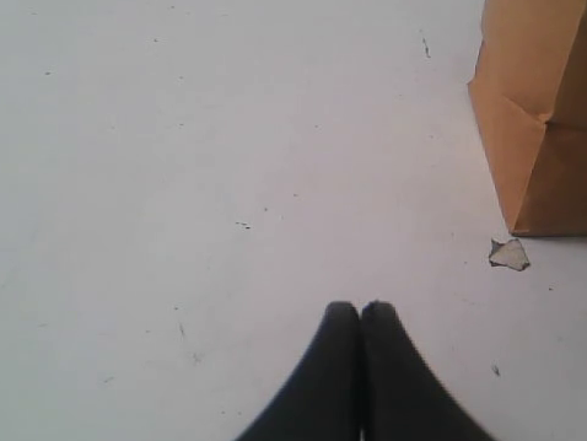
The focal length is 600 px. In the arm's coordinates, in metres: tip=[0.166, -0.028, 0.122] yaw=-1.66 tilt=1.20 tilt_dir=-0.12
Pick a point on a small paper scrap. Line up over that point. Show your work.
Small paper scrap: pixel (509, 256)
Going straight down, the gripper lands: below the picture
Error right in the picture ≈ 0.090 m
Error up in the picture ≈ 0.141 m
Picture right, in the arm's axes = (cos(yaw), sin(yaw)) = (cos(-1.66), sin(-1.66)) = (-0.089, -0.996)
Picture up, in the arm's axes = (-sin(yaw), cos(yaw)) = (0.996, -0.089)
Move = error right × picture right + error up × picture up = 0.090 × (-0.089, -0.996) + 0.141 × (0.996, -0.089) = (0.132, -0.102) m
New position = tip + move = (0.166, -0.028) + (0.132, -0.102) = (0.298, -0.130) m
Distance to move = √(0.132² + (-0.102)²) = 0.167 m
Lined up before moving (within 0.02 m)? 0.167 ≥ 0.02, so no
